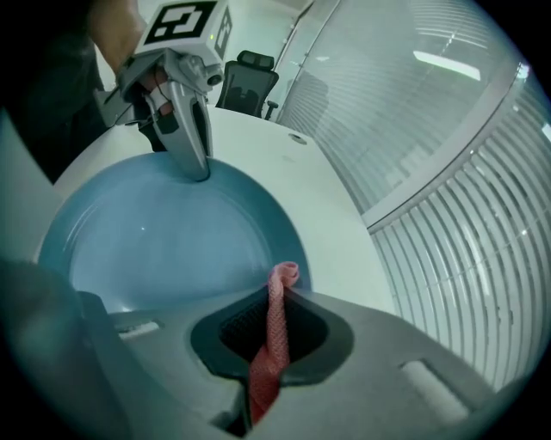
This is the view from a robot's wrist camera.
Question: distance camera the cloth at (273, 331)
Answer: 7.5 centimetres from the camera.

Question: what is distance between the point at (274, 115) and the point at (314, 289)
Answer: Around 127.3 centimetres, point to point.

Question: Find the real distance, not the image one, between the point at (171, 299) and the cloth at (273, 331).
Answer: Close to 8.2 centimetres.

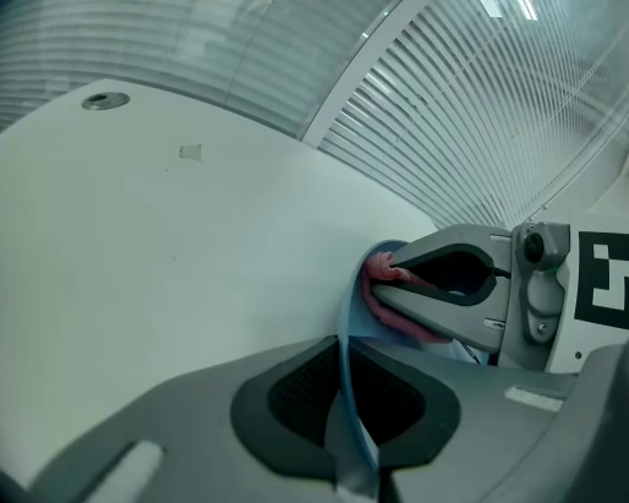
Question: distance camera the cloth at (381, 268)
Answer: 13.1 centimetres from the camera.

Question: what is distance between the point at (244, 260) and the cloth at (381, 268)
Answer: Around 9.9 centimetres, point to point.

Question: Find the real distance, not the image one, between the point at (201, 257) and the point at (425, 250).
Answer: Close to 15.8 centimetres.

